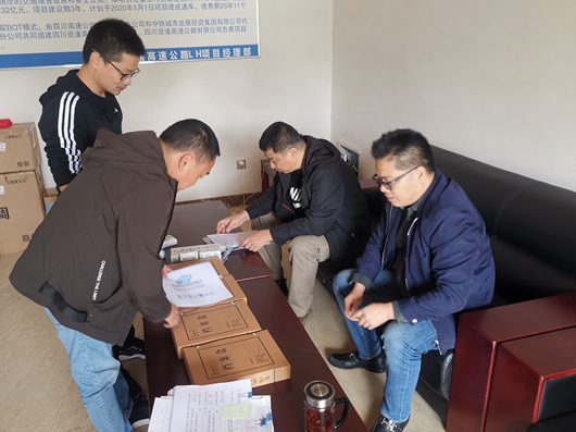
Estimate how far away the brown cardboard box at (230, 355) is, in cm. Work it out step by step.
Endpoints: (189, 378), (285, 356)
Actual size ~ 33.2 cm
Size in the image = sqrt((285 - 189)**2 + (378 - 356)**2) = 98 px
Focal length ~ 450 px
Distance from the camera = focal length * actual size / size in the image = 450 * 33.2 / 98 = 152.4 cm
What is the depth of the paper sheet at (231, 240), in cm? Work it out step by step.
Endpoints: (206, 236), (256, 232)
Actual size ~ 28.2 cm
Size in the image = sqrt((256 - 206)**2 + (236 - 232)**2) = 50 px
Distance from the camera = focal length * actual size / size in the image = 450 * 28.2 / 50 = 253.8 cm
